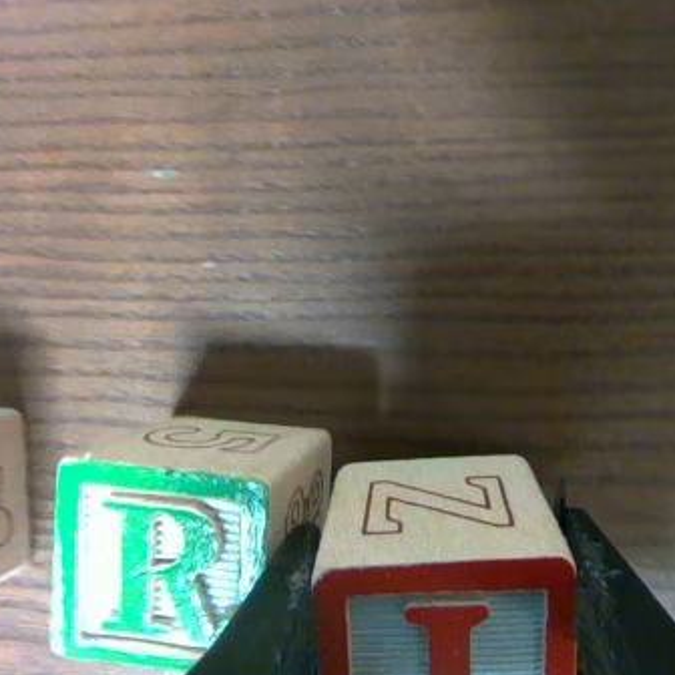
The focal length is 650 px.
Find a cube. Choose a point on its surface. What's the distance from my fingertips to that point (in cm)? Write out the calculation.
Where the fingertips would meet: pixel (424, 582), depth ≈ 9.5 cm
Cube: pixel (183, 499), depth ≈ 8.4 cm
Forward = object depth - fingertip depth = 8.4 - 9.5 = -1.1 cm
Right of the fingertips ≈ -3.1 cm
Down from the fingertips ≈ -1.5 cm
Distance = sqrt(forward^2 + right^2 + down^2) = sqrt((-1.1)^2 + (-3.1)^2 + (-1.5)^2) = 3.6 cm
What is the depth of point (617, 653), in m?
0.07
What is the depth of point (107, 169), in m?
0.11
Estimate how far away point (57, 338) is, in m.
0.12
